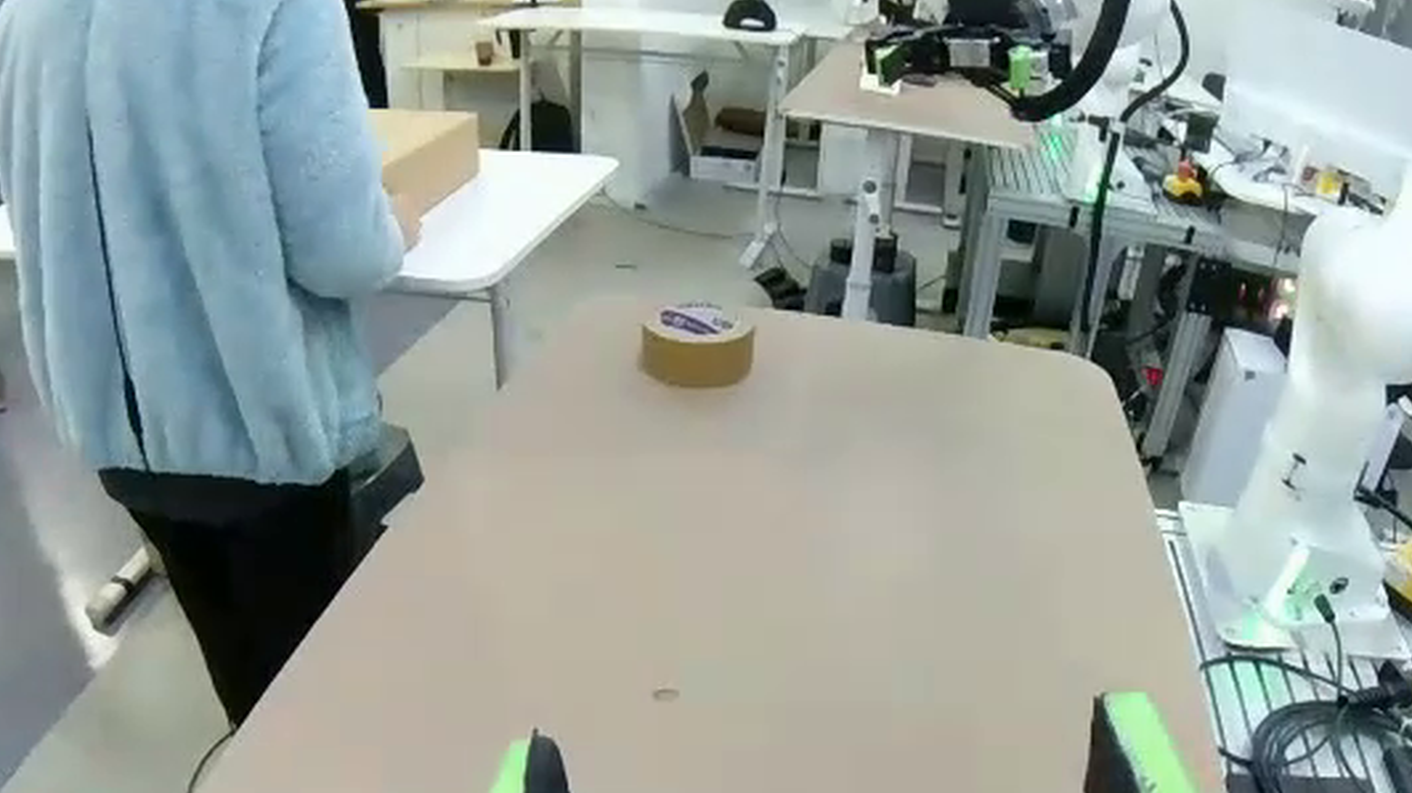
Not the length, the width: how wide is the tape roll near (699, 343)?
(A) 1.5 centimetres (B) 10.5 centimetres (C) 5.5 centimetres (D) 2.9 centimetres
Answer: B
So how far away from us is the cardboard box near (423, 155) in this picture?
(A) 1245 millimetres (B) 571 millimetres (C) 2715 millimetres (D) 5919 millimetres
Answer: A
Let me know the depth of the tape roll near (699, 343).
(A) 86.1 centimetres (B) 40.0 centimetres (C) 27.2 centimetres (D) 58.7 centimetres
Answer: A
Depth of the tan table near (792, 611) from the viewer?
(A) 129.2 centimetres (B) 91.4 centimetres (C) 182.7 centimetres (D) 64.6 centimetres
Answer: D
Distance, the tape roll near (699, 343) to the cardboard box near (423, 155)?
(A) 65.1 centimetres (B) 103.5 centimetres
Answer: A
